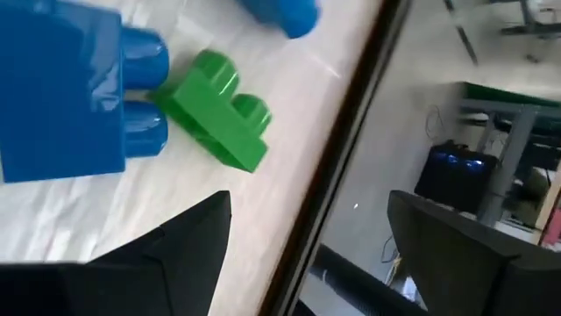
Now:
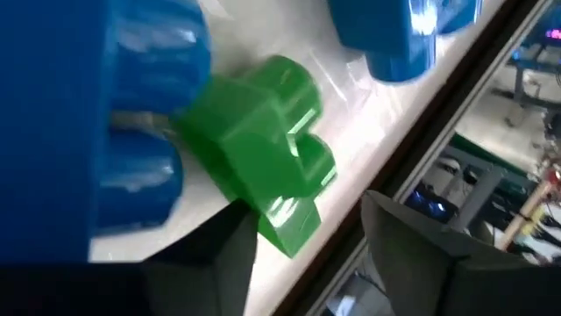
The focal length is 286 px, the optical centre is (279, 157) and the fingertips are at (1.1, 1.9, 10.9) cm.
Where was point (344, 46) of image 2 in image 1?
[260, 23]
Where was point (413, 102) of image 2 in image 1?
[345, 53]
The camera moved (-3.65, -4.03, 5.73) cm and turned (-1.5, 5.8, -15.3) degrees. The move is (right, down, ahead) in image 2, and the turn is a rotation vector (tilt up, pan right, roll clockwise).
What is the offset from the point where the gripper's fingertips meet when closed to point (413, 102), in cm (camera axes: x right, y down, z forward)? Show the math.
In image 1: (345, 53)
Lens distortion: small
With the camera's turn undone = (345, 53) rotated by (1.5, -5.8, 15.3) degrees = (341, 64)
Disparity in x = 341 - 413 = -72 px
Pixels from centre = 341 - 279 = 62 px
Depth = (focal length × move right - pixels from centre × move ahead) / disparity = (286 × (-3.65) - 62 × 5.73) / (-72) = (-1043.9 - 355.26) / (-72) = -1399.16 / (-72) = 19.4 cm
Right of the camera = (x - centre x) × depth / focal length = (413 - 279) × 19.4 / 286 = 9.1 cm
Down from the camera = (y - centre y) × depth / focal length = (102 - 157) × 19.4 / 286 = -3.7 cm
Offset = (right, down, depth) - fingertips = (9.1, -3.7, 19.4) - (1.1, 1.9, 10.9) = (8.0, -5.6, 8.5) cm
Is that point where the fingertips would close? no
